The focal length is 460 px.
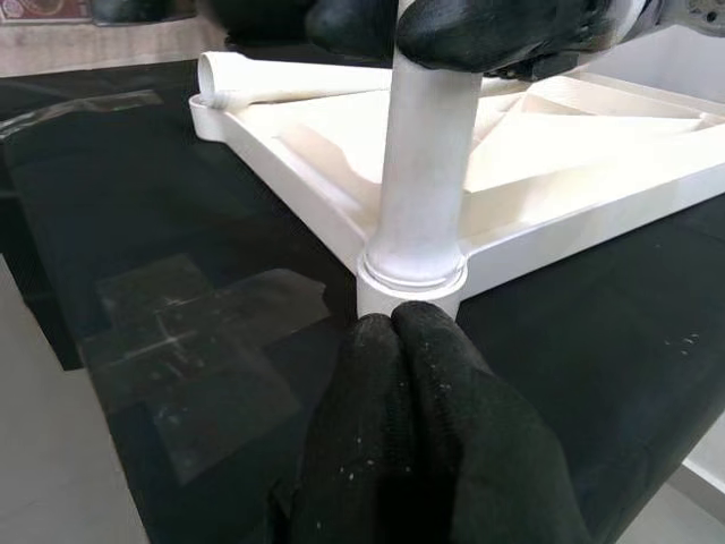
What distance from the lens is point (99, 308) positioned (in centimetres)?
22.0

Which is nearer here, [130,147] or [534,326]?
[534,326]

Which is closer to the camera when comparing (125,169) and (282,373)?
(282,373)

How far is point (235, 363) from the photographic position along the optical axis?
196 millimetres

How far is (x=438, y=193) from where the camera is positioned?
167 mm

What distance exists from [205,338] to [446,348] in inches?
6.34

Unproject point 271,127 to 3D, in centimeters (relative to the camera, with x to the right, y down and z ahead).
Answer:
(-8.3, -12.3, 37.1)

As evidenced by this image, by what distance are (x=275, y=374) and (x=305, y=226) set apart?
0.401ft

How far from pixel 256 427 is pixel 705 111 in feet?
1.55

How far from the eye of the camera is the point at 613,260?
282 mm

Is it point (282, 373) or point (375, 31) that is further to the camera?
point (282, 373)

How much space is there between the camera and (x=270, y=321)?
219 mm

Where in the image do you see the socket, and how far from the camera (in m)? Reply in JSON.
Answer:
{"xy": [381, 299], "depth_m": 0.193}

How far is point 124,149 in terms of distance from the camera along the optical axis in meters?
0.38

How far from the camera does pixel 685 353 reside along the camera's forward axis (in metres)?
0.22

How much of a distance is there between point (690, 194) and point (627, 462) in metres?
0.25

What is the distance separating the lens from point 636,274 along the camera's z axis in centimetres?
27.0

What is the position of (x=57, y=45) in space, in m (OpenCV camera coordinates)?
(-0.624, -0.460, 0.890)
